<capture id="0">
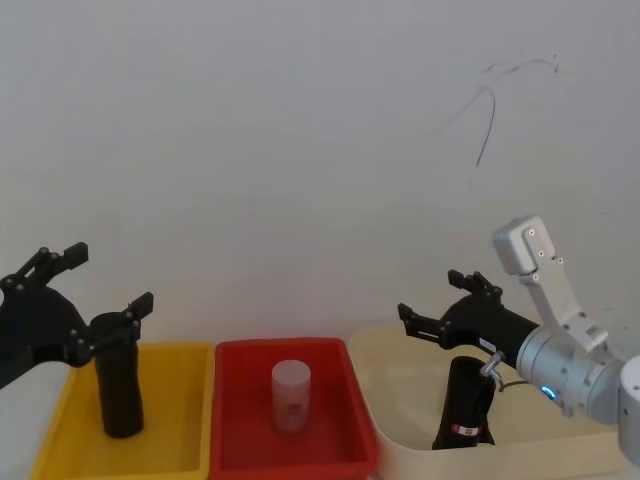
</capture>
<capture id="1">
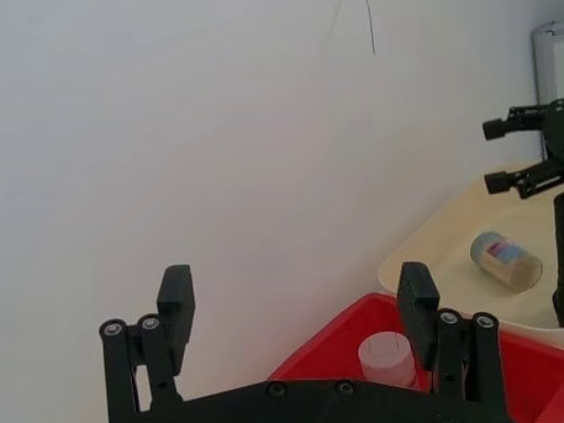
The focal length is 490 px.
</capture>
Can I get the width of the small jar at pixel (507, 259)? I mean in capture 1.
50 mm

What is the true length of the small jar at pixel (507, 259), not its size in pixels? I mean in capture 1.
92 mm

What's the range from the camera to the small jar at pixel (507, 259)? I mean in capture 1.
586 mm

